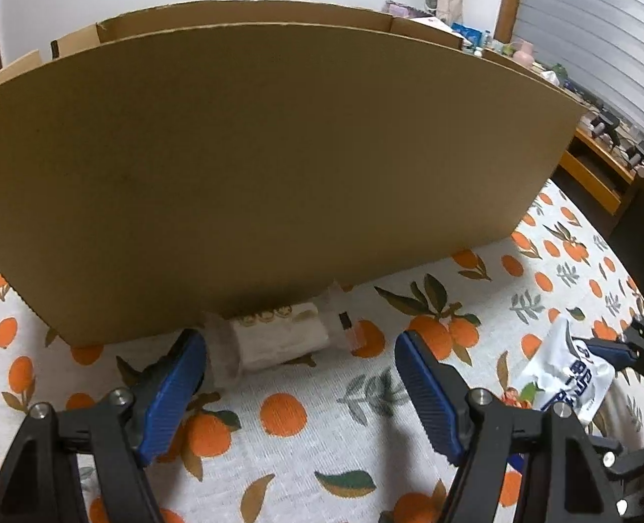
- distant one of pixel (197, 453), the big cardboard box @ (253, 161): pixel (197, 453)
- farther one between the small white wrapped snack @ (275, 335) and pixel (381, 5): pixel (381, 5)
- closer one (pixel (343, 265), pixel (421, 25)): pixel (343, 265)
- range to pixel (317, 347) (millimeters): 126
